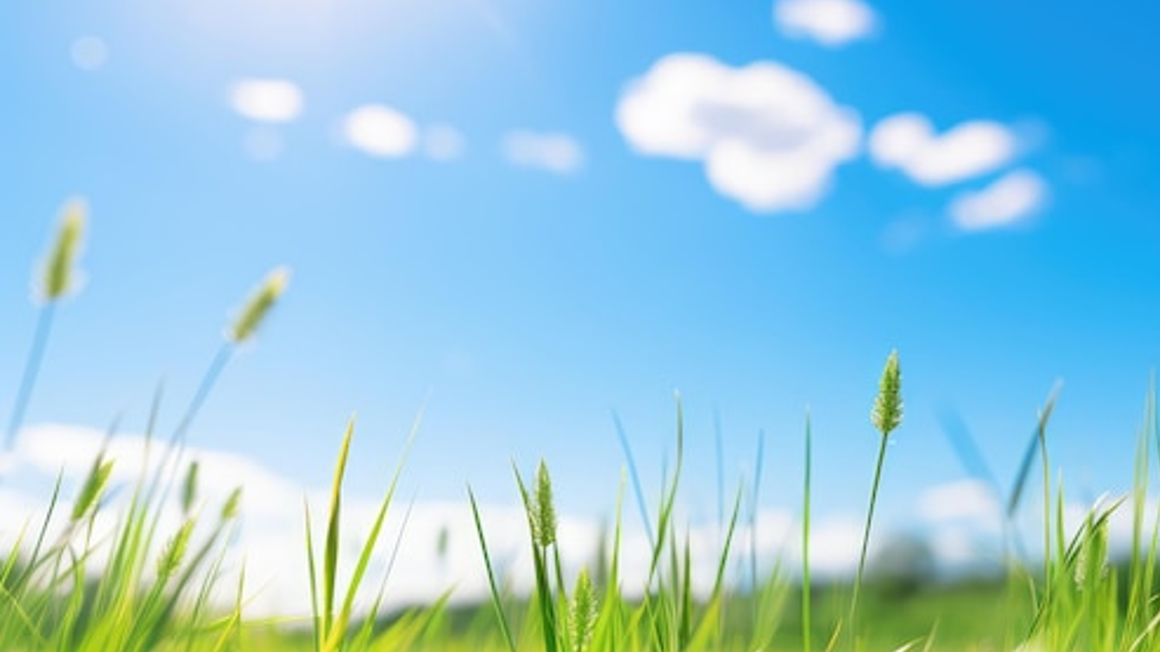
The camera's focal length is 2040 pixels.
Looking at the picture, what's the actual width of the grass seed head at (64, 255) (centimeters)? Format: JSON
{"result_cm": 1.0}
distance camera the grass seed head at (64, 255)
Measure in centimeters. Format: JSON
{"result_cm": 82.4}
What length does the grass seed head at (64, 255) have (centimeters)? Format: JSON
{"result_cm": 4.3}
